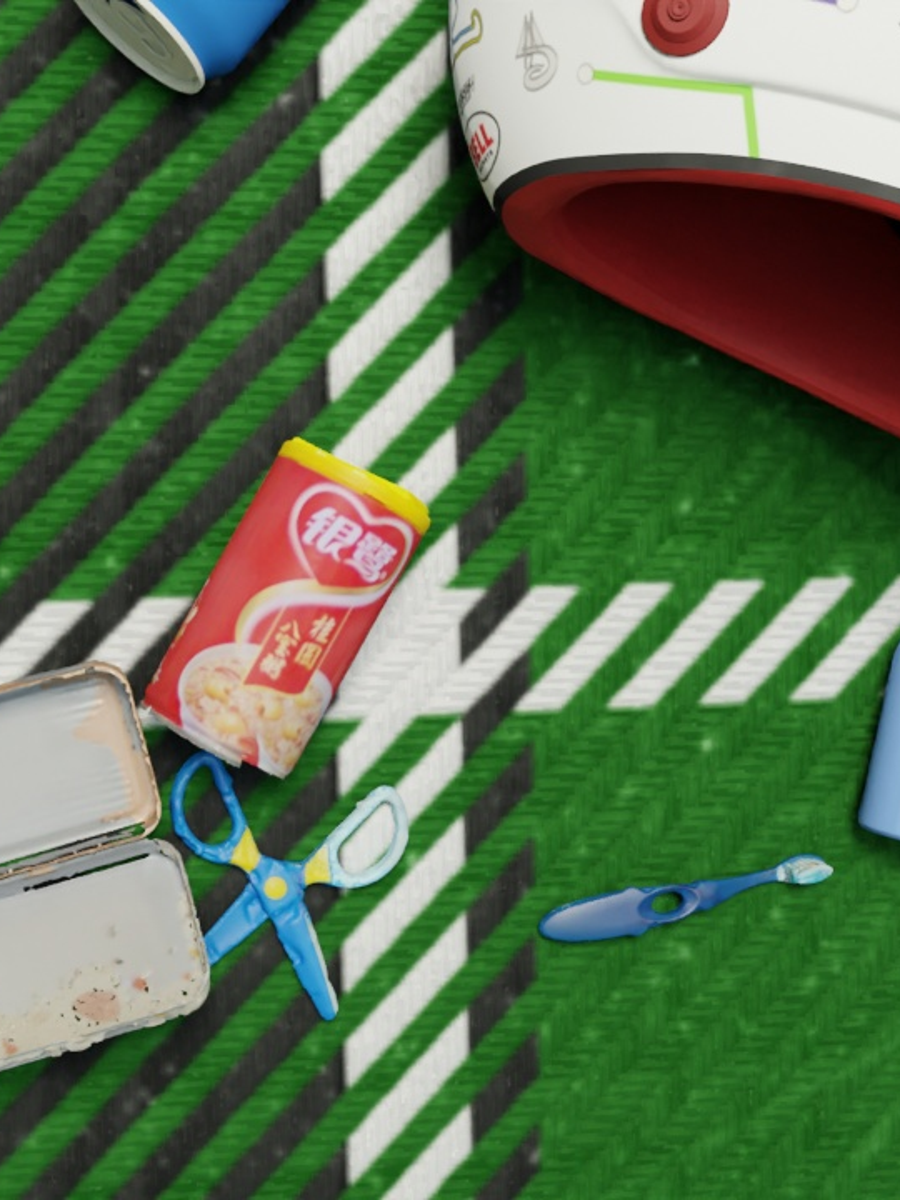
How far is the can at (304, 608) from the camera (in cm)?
60.7
